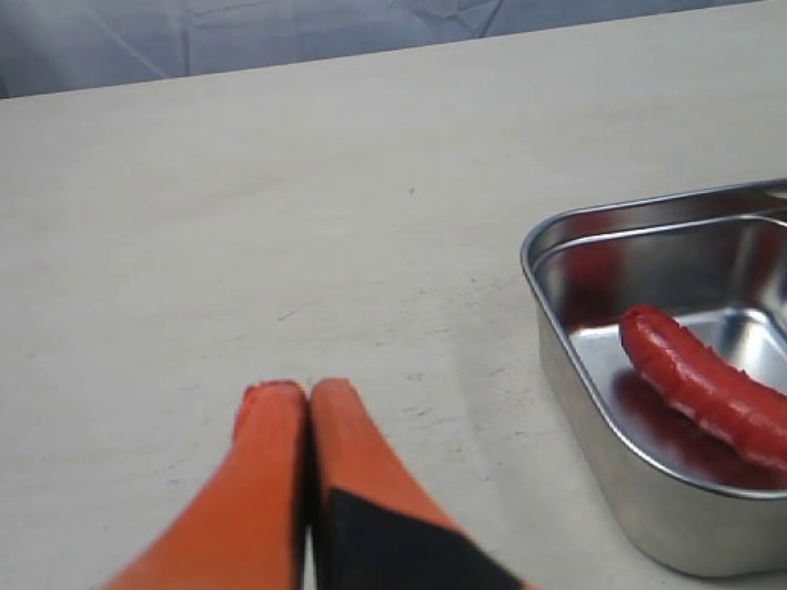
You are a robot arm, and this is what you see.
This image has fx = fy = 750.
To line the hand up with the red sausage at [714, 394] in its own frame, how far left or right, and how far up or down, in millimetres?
You'd move 157 millimetres right and 85 millimetres down.
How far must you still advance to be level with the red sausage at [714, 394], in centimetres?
About 14.8 centimetres along the axis.
